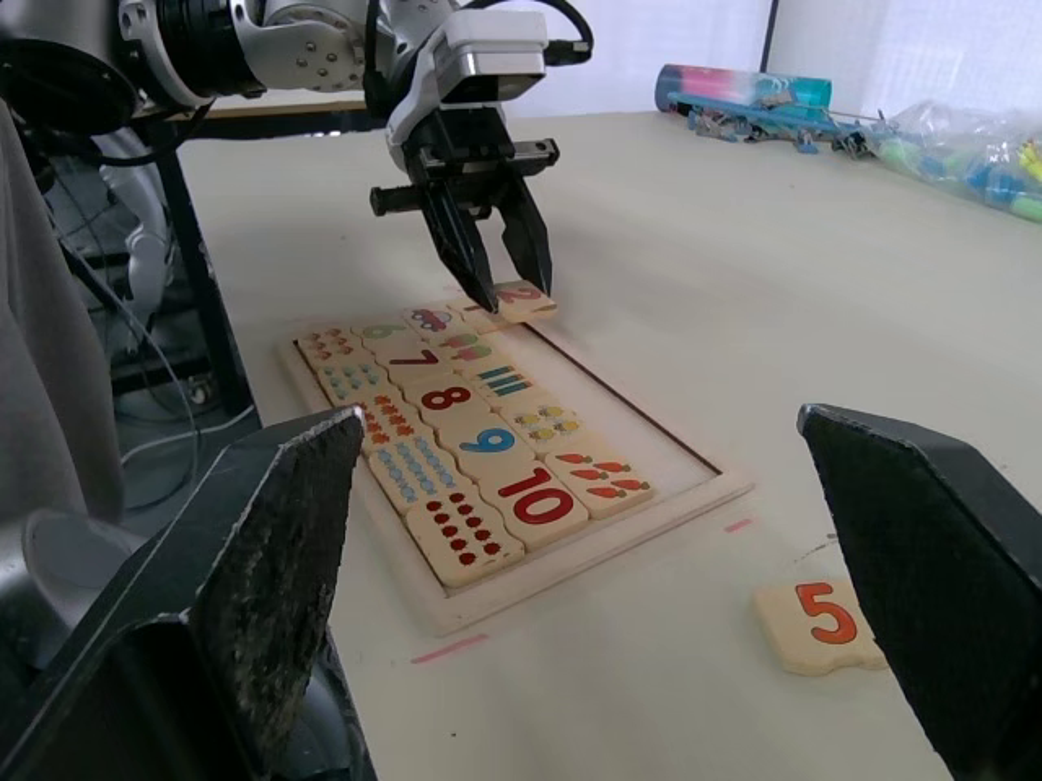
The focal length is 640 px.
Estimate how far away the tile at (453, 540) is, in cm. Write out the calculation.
True span: about 2.9 cm
Endpoints: (425, 557), (499, 513)
Span in the image = sqrt((499 - 425)^2 + (557 - 513)^2) = 86 px
Depth = focal length * true span / span in the image = 640 * 2.9 / 86 = 21.6 cm
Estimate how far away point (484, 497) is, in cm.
22.1
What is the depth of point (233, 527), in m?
0.062
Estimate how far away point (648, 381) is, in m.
0.296
